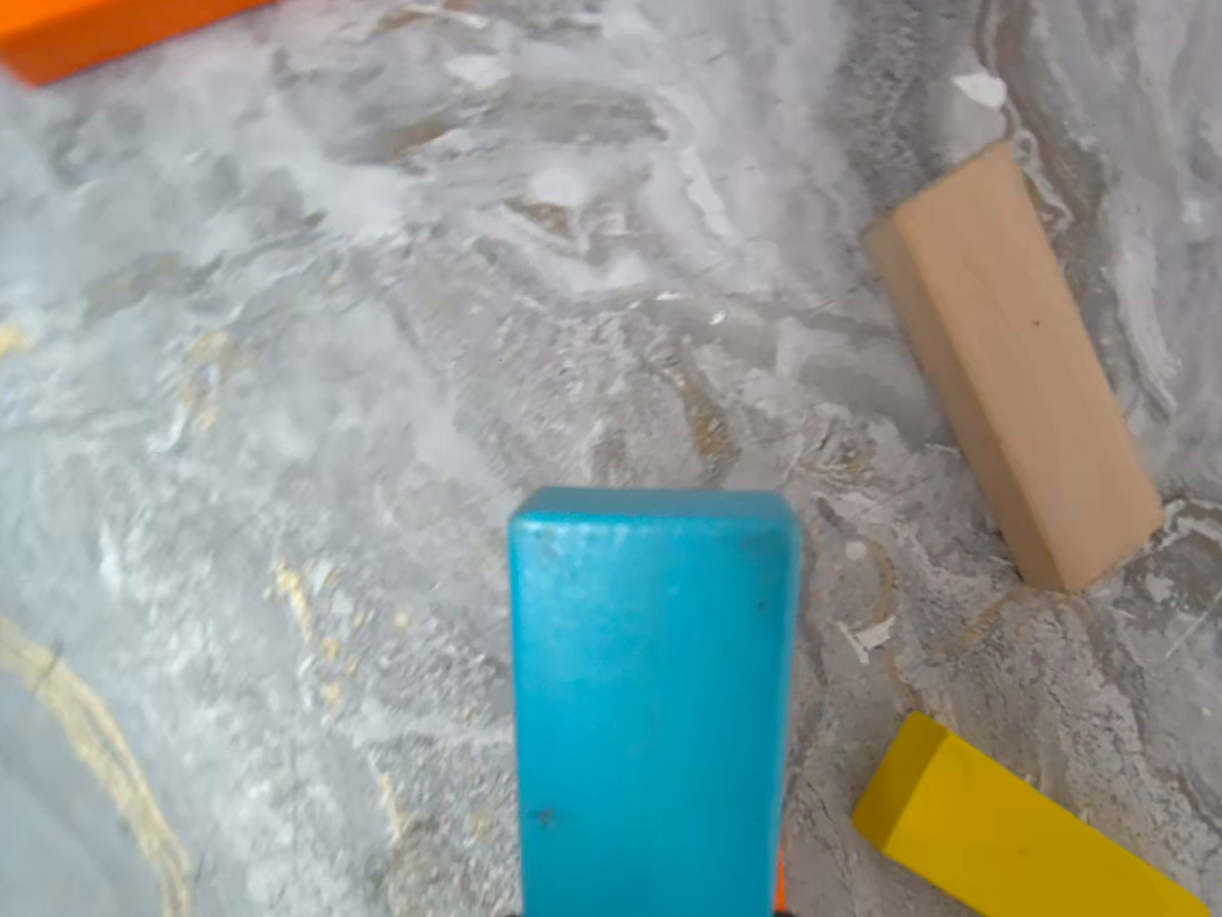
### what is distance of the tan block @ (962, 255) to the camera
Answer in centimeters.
15.1 cm.

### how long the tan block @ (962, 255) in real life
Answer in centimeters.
9.0 cm.

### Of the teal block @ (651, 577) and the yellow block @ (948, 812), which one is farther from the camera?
The yellow block.

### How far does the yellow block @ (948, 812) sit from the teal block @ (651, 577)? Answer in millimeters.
127 mm.

